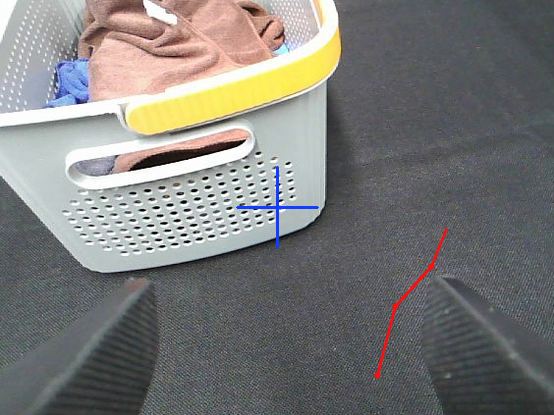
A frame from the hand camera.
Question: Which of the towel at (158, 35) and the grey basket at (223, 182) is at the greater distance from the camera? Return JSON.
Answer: {"estimate": "towel"}

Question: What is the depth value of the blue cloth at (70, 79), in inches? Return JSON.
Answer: {"estimate_in": 19.0}

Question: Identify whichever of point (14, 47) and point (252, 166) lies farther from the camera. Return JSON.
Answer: {"estimate": "point (14, 47)"}

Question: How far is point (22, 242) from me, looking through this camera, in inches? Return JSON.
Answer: {"estimate_in": 18.3}

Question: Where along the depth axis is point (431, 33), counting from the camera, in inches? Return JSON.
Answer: {"estimate_in": 23.7}

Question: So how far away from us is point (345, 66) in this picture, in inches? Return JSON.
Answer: {"estimate_in": 22.8}

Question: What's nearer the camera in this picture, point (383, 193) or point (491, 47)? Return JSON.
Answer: {"estimate": "point (383, 193)"}

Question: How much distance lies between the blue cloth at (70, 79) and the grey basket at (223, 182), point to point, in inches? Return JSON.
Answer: {"estimate_in": 9.2}

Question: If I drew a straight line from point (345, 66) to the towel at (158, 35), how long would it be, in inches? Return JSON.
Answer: {"estimate_in": 8.8}

